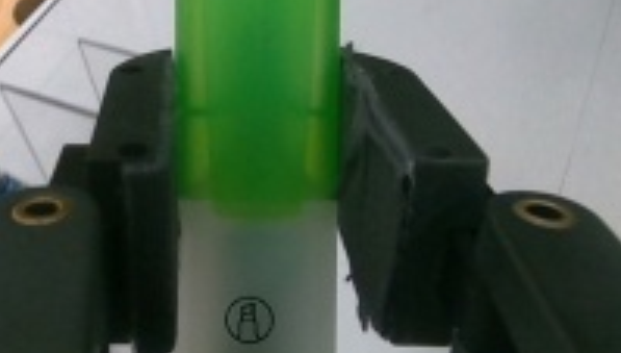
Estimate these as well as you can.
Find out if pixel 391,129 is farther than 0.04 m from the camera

yes

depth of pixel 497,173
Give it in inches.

~12.2 in

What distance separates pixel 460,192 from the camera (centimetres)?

~8.4 cm

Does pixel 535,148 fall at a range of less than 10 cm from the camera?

no

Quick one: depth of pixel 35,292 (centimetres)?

~6.3 cm

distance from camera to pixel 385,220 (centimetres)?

~8.8 cm

